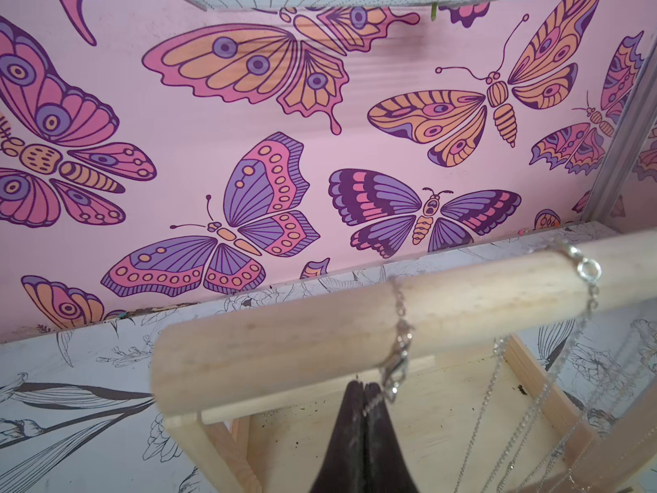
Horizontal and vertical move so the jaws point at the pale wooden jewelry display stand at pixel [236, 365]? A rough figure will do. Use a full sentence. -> Relative to where the gripper currently aims, the pale wooden jewelry display stand lies 2 cm left and 4 cm up.
